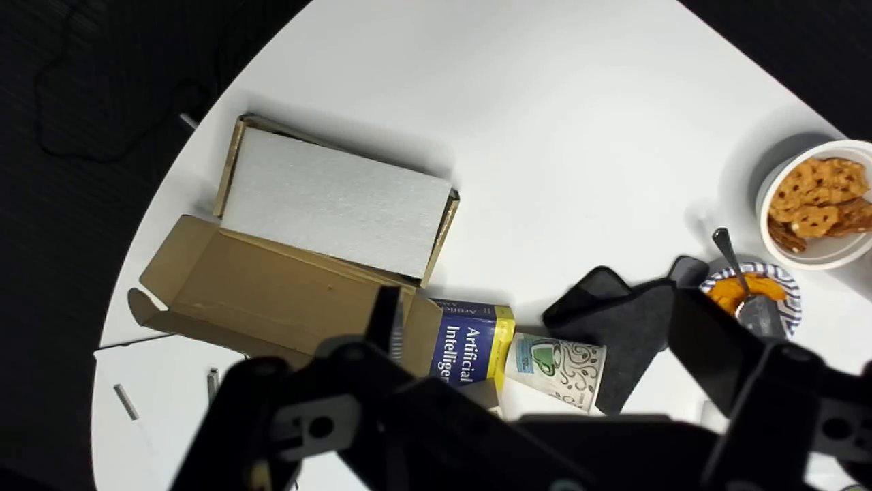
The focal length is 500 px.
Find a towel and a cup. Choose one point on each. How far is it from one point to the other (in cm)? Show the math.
Towel: pixel (629, 327), depth ≈ 65.3 cm
Cup: pixel (558, 368), depth ≈ 61.2 cm
Difference across the image ≈ 11.2 cm
Depth difference = 65.3 − 61.2 = 4.1 cm
Straight-line distance = √(difference across the image² + depth difference²) = √(11.2² + 4.1²) = 11.9 cm
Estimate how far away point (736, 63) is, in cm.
56.9
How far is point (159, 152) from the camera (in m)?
1.376
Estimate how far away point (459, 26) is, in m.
0.554
